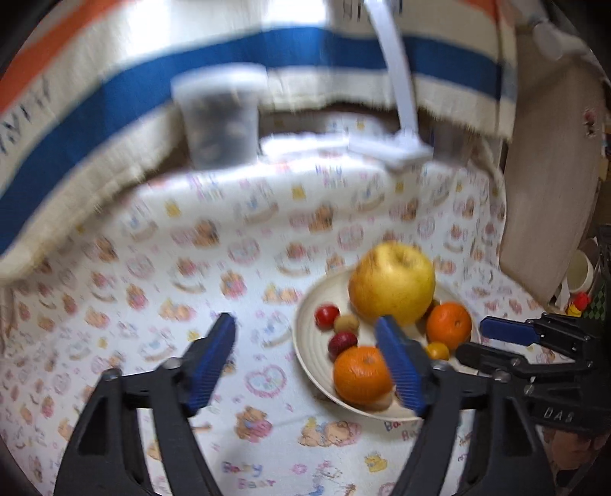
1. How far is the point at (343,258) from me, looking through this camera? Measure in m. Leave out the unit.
0.307
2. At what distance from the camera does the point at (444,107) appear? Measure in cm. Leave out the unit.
22.4
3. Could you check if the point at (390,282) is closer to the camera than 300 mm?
Yep
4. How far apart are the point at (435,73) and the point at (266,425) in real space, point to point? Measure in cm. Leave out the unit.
42.0
